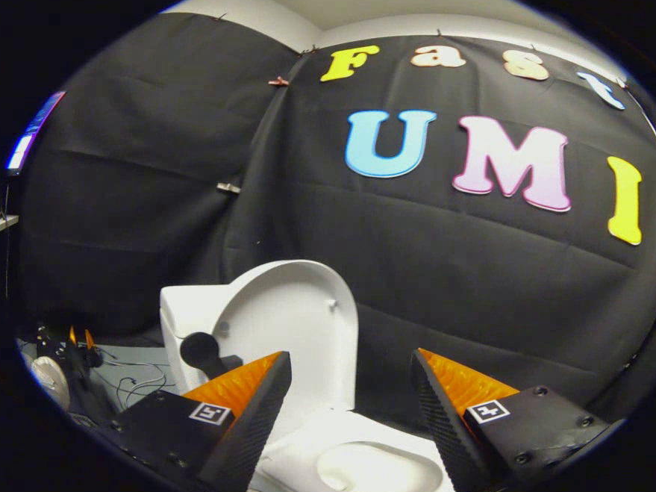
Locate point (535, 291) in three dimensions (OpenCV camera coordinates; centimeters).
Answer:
(52.6, 12.9, 44.8)

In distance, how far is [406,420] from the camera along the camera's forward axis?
0.567m

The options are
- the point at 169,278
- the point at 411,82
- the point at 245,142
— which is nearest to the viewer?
the point at 411,82

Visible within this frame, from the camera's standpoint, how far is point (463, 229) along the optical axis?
59.6 cm

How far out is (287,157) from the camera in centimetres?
106.8

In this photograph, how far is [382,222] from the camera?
2.442 feet

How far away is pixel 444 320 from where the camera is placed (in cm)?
58.0

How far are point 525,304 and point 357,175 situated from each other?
713 mm

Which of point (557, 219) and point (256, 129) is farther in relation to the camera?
point (256, 129)

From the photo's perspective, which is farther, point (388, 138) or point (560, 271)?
point (388, 138)

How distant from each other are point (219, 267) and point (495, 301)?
3.678 feet

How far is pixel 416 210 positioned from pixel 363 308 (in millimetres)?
380

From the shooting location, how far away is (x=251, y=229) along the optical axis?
1.070 meters

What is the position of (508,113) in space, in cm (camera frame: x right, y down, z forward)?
(57.9, -52.7, 52.6)

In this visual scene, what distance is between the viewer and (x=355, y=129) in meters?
0.876

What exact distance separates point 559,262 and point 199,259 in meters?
1.327

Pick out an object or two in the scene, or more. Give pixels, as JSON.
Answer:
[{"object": "dark rounded knob", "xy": [201, 352]}, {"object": "toilet lid", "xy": [294, 328]}, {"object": "toilet seat", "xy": [317, 441]}, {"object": "small square black-and-white marker", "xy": [210, 413]}, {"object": "open bowl", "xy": [380, 474]}, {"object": "cistern", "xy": [187, 314]}]

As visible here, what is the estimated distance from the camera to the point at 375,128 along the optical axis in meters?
0.822
